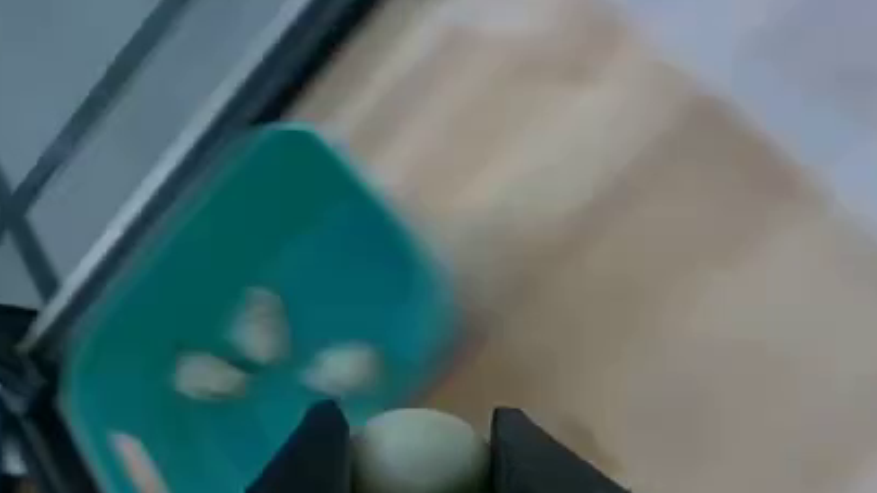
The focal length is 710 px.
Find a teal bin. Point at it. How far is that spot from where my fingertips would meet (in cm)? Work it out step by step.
Where the fingertips would meet: at (420, 442), depth ≈ 11.0 cm
Teal bin: at (289, 229), depth ≈ 29.9 cm
Ahead = object depth - fingertip depth = 29.9 - 11.0 = 18.9 cm
Right of the fingertips ≈ -3.8 cm
Down from the fingertips ≈ -5.7 cm
Distance = √(ahead² + right² + down²) = √(18.9² + (-3.8)² + (-5.7)²) = 20.1 cm
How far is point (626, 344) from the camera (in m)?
0.247
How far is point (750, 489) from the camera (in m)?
0.224
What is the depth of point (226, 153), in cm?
32.6
